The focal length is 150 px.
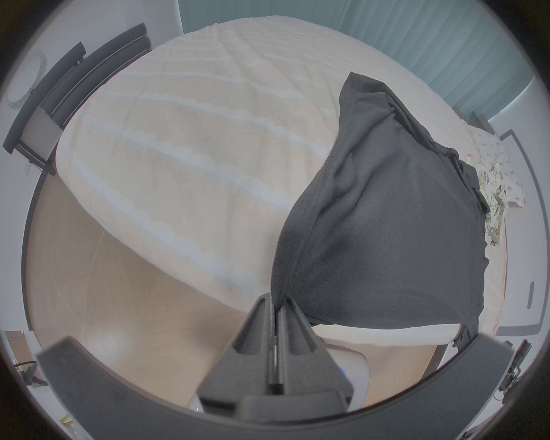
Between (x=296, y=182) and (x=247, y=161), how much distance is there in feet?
0.17

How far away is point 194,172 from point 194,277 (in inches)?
3.89

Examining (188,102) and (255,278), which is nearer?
(255,278)

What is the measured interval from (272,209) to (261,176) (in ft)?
0.11

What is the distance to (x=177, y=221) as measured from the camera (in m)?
0.12

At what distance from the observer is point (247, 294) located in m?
0.12

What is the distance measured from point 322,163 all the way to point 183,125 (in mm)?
167

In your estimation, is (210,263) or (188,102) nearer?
(210,263)

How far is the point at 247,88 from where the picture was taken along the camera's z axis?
169 millimetres

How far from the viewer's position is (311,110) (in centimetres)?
16.8

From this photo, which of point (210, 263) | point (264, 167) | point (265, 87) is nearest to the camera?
point (210, 263)

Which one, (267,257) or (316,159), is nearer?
(267,257)

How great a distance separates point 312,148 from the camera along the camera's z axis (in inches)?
6.01

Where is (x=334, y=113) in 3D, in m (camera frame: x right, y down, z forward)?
(0.084, -0.151, 0.174)

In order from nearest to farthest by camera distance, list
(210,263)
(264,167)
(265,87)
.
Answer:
(210,263) → (264,167) → (265,87)

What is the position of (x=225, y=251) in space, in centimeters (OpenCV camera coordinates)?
(-4.1, 2.6, 11.9)

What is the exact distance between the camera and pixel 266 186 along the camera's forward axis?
5.34 inches

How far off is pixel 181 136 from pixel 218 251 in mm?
135

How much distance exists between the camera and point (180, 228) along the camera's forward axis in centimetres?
11.9

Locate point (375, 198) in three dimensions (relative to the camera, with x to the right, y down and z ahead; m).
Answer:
(0.105, -0.022, 0.136)

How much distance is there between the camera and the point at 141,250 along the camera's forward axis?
0.12 metres

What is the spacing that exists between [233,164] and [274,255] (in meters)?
0.09

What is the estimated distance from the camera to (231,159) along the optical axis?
0.14 meters
